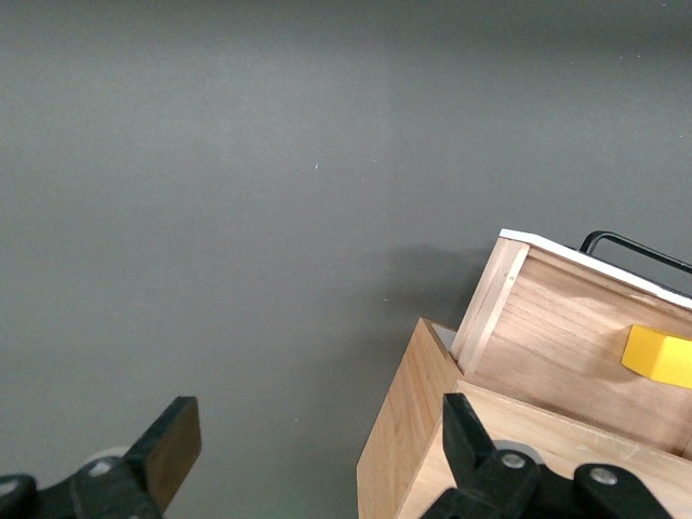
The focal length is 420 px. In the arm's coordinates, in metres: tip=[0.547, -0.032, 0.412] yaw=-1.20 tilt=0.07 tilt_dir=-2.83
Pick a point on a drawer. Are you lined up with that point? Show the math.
Drawer: pixel (561, 324)
Spot straight below the gripper: (343, 262)
Error right in the image ≈ 0.245 m
Error up in the image ≈ -0.057 m
Image right, in the arm's axes = (cos(yaw), sin(yaw)) = (cos(-1.20), sin(-1.20)) = (0.362, -0.932)
Image up, in the arm's axes = (-sin(yaw), cos(yaw)) = (0.932, 0.362)
Move = error right · image right + error up · image up = 0.245 · (0.362, -0.932) + (-0.057) · (0.932, 0.362) = (0.036, -0.249) m
Goal = tip + move = (0.547, -0.032) + (0.036, -0.249) = (0.583, -0.281) m
Distance to move = √(0.036² + (-0.249)²) = 0.252 m
Lined up (within 0.02 m)? 0.252 ≥ 0.02, so no
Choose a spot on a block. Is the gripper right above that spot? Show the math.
Block: pixel (660, 358)
Spot straight below the gripper: (343, 262)
Error right in the image ≈ 0.322 m
Error up in the image ≈ -0.079 m
Image right, in the arm's axes = (cos(yaw), sin(yaw)) = (cos(-1.20), sin(-1.20)) = (0.362, -0.932)
Image up, in the arm's axes = (-sin(yaw), cos(yaw)) = (0.932, 0.362)
Move = error right · image right + error up · image up = 0.322 · (0.362, -0.932) + (-0.079) · (0.932, 0.362) = (0.043, -0.329) m
Goal = tip + move = (0.547, -0.032) + (0.043, -0.329) = (0.590, -0.361) m
Distance to move = √(0.043² + (-0.329)²) = 0.332 m
Lined up (within 0.02 m)? 0.332 ≥ 0.02, so no
